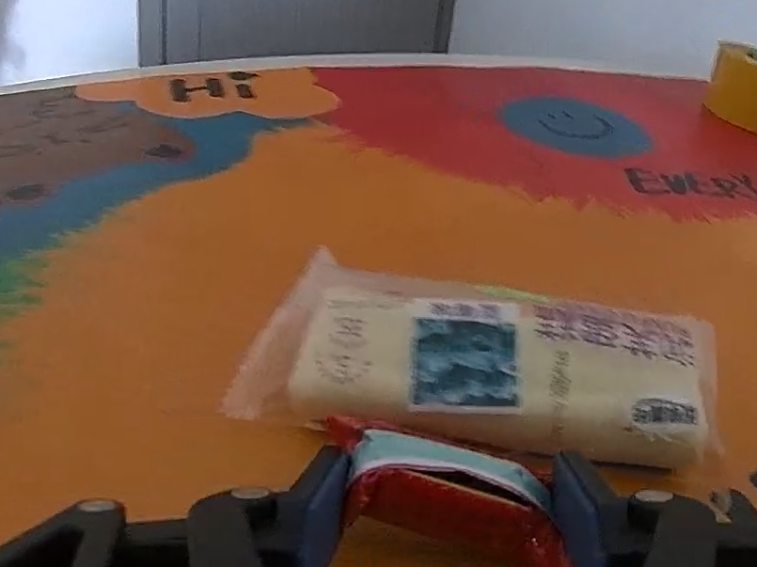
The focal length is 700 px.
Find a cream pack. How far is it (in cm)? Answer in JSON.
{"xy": [498, 380], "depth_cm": 17.8}
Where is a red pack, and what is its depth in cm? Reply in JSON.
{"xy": [450, 499], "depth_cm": 13.3}
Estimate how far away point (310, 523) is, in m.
0.108
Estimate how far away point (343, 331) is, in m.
0.182
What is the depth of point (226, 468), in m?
0.173
